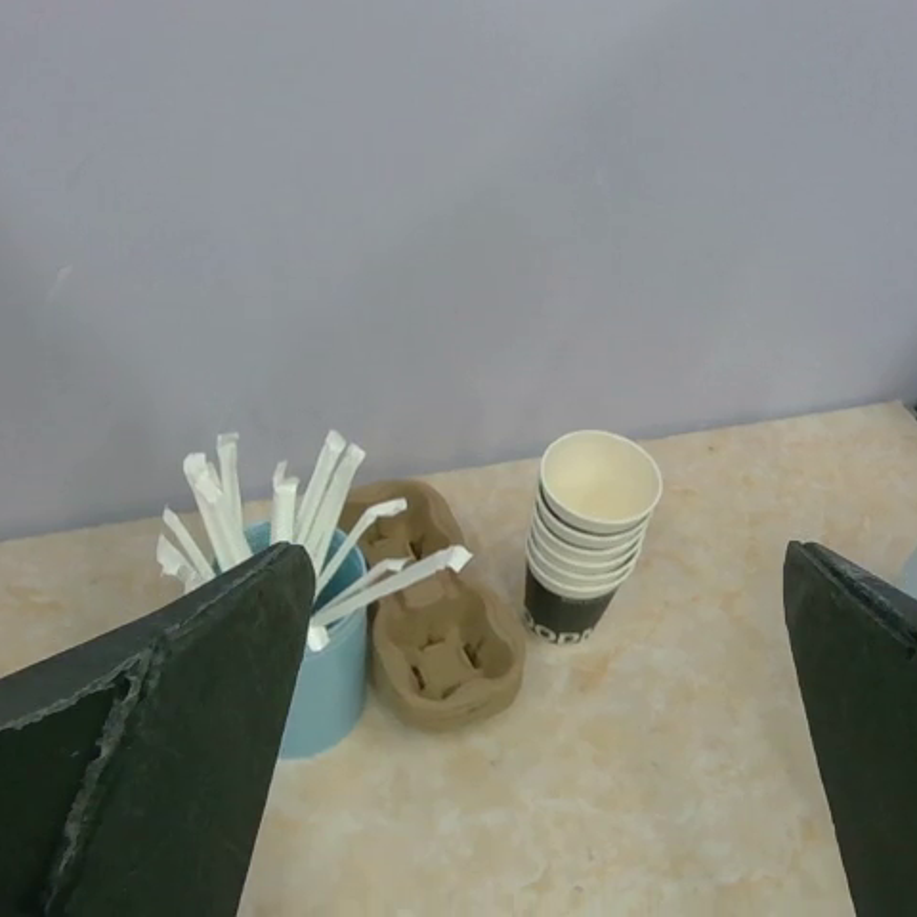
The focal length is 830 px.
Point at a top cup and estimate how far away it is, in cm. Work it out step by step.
Pixel: (600, 472)
Endpoints: (541, 468), (658, 497)
Span in the image = sqrt((658 - 541)**2 + (497 - 468)**2) = 121 px
True span ~ 8.8 cm
Depth = focal length * true span / span in the image = 830 * 8.8 / 121 = 60.4 cm
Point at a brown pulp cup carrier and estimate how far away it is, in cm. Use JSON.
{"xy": [449, 639], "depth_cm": 66.4}
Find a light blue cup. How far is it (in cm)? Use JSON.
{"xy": [331, 682], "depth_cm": 56.5}
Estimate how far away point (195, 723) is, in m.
0.101
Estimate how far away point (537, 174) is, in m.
0.646
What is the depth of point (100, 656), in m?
0.094
